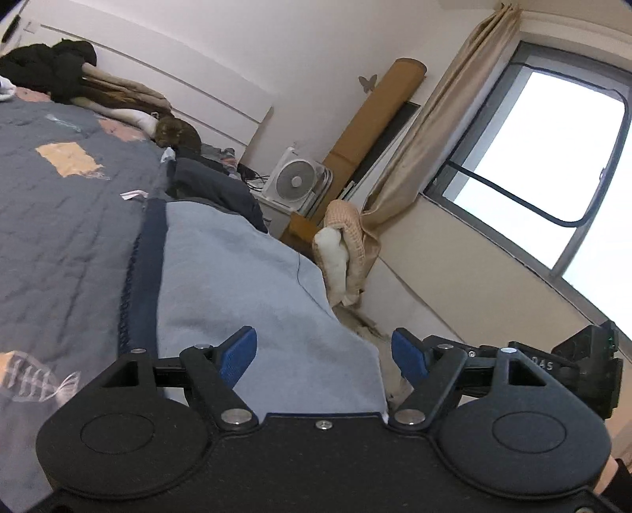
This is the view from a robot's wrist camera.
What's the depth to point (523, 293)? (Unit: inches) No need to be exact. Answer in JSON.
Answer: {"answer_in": 35}
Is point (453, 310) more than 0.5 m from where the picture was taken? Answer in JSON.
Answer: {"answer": true}
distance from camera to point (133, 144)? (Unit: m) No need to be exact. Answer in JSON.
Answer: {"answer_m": 0.88}
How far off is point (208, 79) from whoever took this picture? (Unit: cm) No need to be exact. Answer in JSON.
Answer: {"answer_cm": 131}
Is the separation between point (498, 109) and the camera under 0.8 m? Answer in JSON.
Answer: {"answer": false}
